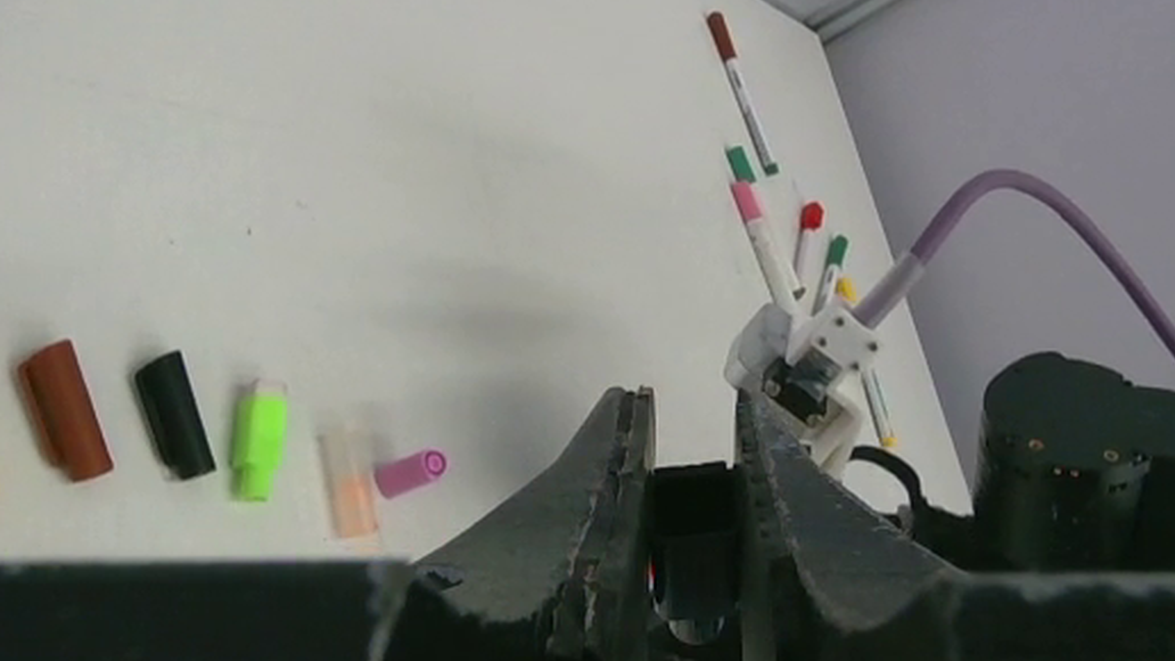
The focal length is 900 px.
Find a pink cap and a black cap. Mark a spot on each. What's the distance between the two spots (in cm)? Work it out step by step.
Pink cap: pixel (420, 468), depth ≈ 33.0 cm
Black cap: pixel (162, 384), depth ≈ 28.3 cm
Difference in the image plane ≈ 7.7 cm
Depth difference = 33.0 - 28.3 = 4.7 cm
Total distance = √(difference in the image plane² + depth difference²) = √(7.7² + 4.7²) = 9.0 cm
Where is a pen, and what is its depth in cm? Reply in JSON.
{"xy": [713, 19], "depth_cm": 71.9}
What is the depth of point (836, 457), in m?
0.311
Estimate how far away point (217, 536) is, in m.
0.289
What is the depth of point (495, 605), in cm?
6.2
